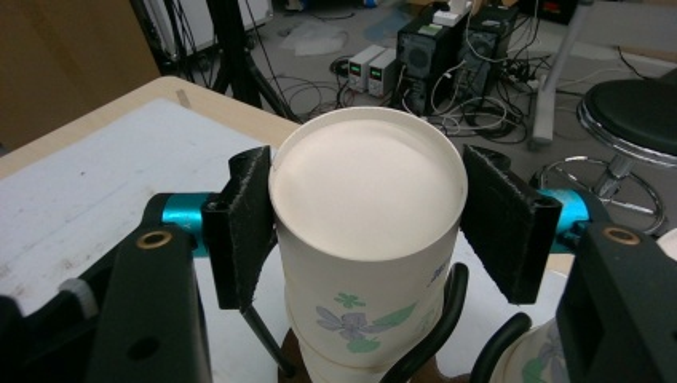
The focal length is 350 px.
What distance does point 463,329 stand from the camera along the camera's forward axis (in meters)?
0.254

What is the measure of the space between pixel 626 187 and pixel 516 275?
137.2cm

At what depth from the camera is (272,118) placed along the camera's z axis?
1.618ft

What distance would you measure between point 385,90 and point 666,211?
3.719ft

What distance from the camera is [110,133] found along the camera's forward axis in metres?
0.451

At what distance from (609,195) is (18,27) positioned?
2.111 m

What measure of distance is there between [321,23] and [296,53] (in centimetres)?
49.0

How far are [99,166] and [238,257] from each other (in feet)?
1.379

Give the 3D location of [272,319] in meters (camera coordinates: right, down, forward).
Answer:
(-0.051, 0.100, 0.268)

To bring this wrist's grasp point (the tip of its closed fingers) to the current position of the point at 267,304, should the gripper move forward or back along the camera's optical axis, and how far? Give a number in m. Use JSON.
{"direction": "forward", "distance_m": 0.165}

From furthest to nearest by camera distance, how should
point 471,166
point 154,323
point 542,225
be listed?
point 471,166, point 542,225, point 154,323

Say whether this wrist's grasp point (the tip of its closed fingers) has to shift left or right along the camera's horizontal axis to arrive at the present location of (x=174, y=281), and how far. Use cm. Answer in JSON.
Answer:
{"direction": "left", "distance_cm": 3.6}

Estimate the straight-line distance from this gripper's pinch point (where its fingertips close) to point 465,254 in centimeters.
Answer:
21.6

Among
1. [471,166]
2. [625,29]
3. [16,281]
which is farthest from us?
[625,29]

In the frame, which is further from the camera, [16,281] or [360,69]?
[360,69]

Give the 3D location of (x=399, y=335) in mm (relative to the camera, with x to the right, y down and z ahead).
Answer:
(20, 47, 111)

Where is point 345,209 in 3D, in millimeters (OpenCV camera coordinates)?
(2, 5, 92)

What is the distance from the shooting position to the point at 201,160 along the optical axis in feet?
1.335

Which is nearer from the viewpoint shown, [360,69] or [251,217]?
[251,217]

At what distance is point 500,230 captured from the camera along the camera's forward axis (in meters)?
0.084

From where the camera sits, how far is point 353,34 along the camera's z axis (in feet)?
7.570

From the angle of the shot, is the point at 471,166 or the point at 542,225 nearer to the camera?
the point at 542,225

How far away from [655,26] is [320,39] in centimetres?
167.9

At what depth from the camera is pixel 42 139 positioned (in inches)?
18.71

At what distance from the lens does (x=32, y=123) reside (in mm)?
1442

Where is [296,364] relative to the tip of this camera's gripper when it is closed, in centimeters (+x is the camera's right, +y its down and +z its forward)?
(-3.7, 11.0, 11.9)

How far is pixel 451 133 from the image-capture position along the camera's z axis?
1.456 m
